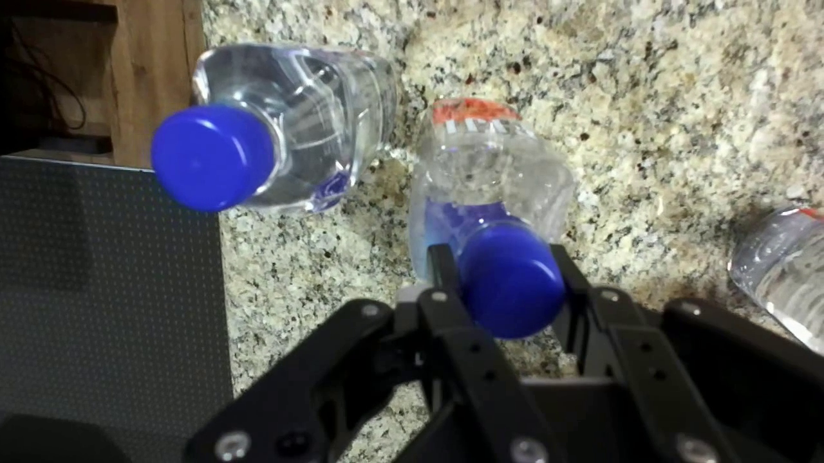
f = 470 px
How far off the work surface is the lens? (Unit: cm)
30.5
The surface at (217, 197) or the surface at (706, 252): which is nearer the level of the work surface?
surface at (706, 252)
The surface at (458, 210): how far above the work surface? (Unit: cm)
14.4
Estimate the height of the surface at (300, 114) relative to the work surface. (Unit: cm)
14.7
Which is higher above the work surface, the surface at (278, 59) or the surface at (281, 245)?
surface at (278, 59)
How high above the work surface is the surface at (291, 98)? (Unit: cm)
14.7
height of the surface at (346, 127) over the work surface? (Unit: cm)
13.3
